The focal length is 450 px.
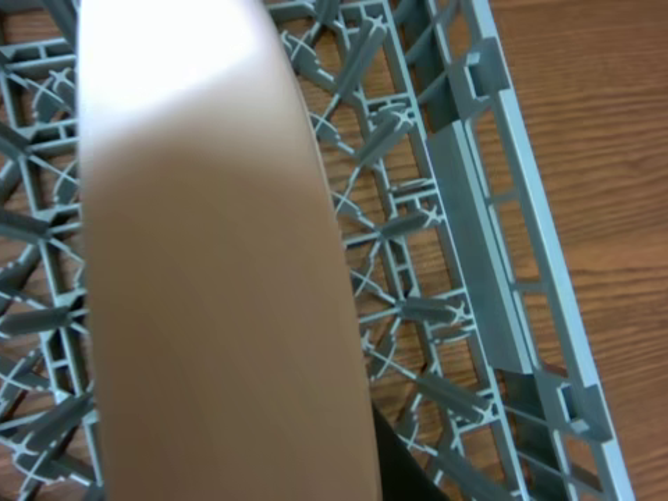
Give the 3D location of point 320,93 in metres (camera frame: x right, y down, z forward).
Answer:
(-0.010, -0.109, 0.314)

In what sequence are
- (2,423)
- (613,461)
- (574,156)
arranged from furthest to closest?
(574,156)
(2,423)
(613,461)

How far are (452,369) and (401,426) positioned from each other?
0.053m

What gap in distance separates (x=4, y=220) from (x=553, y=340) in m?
0.352

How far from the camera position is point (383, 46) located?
12.80 inches

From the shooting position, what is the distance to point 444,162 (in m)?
0.298

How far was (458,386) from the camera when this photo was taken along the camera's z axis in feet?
0.947

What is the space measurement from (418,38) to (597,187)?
0.186m

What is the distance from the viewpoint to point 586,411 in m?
0.245

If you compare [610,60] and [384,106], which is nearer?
[384,106]

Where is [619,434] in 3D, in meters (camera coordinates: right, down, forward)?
(0.214, 0.138, 0.347)

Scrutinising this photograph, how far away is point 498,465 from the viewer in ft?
1.050

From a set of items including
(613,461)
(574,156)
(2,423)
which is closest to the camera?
(613,461)

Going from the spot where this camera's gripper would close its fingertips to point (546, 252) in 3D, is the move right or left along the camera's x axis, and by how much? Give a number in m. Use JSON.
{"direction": "right", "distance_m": 0.113}

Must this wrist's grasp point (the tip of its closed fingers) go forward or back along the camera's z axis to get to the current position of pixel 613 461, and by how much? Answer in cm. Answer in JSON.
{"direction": "forward", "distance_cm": 13.6}

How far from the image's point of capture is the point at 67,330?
0.260 metres

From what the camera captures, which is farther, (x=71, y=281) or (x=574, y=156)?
(x=574, y=156)

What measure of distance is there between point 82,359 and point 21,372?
0.110ft

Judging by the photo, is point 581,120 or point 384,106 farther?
point 581,120

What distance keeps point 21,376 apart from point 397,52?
1.033ft

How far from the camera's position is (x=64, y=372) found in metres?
0.262

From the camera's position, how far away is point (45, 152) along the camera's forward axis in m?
0.267

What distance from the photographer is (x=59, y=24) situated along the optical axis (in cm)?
25.0

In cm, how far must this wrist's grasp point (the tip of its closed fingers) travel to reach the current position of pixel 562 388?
20.8

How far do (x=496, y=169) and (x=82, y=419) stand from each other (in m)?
0.317

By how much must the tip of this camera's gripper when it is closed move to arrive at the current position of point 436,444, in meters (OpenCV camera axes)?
(0.074, 0.097, 0.214)

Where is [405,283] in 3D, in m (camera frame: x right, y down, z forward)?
(0.048, 0.022, 0.311)
